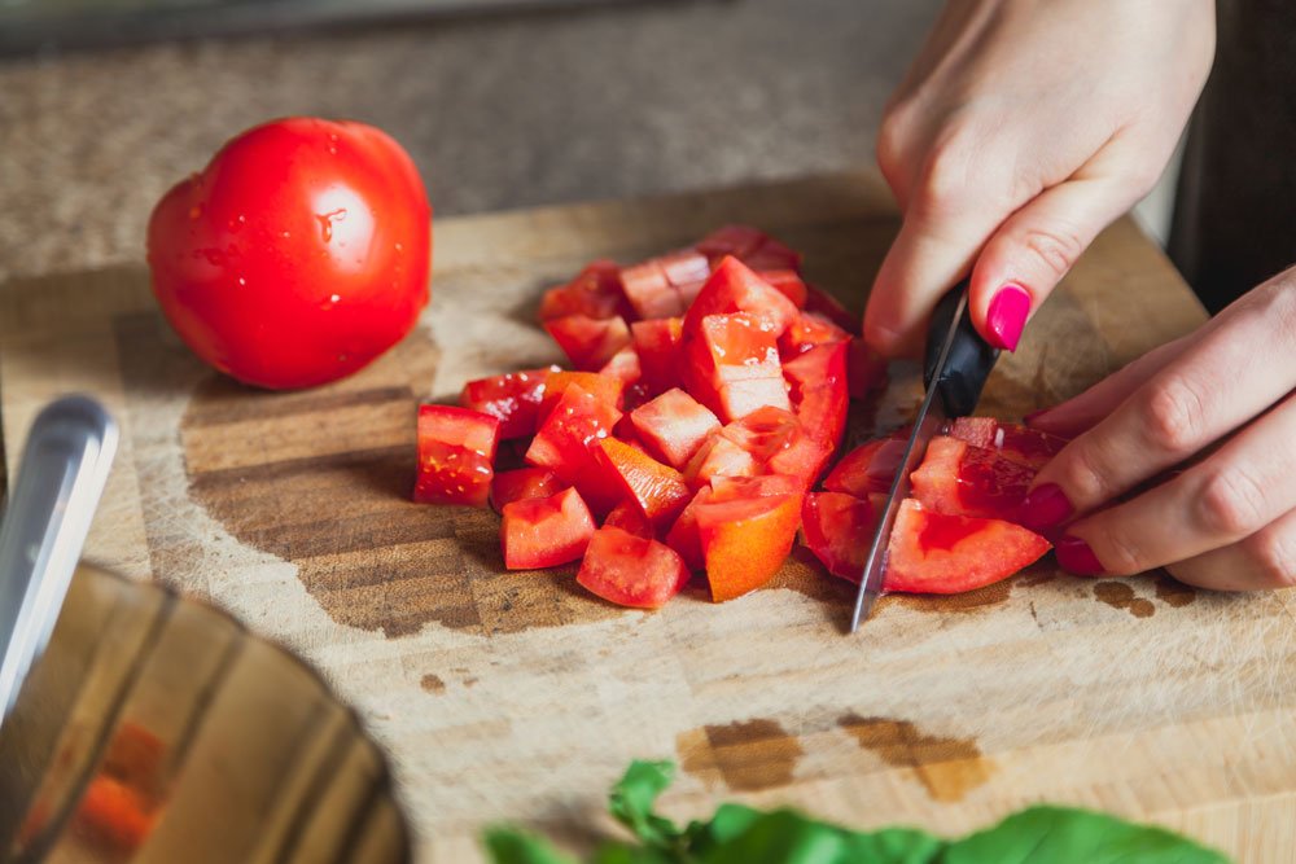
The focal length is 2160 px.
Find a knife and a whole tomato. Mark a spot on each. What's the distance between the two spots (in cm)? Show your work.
Knife: pixel (941, 404), depth ≈ 61.1 cm
Whole tomato: pixel (296, 251), depth ≈ 63.0 cm
Difference across the image ≈ 19.1 cm
Depth difference = 63.0 - 61.1 = 1.9 cm
Straight-line distance = √(difference across the image² + depth difference²) = √(19.1² + 1.9²) = 19.2 cm
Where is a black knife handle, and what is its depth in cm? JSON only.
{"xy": [960, 356], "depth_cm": 60.4}
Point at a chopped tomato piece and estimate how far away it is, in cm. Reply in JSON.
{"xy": [954, 551], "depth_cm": 57.3}
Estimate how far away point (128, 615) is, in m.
0.49
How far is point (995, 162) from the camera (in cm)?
62.7
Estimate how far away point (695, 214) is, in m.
0.74
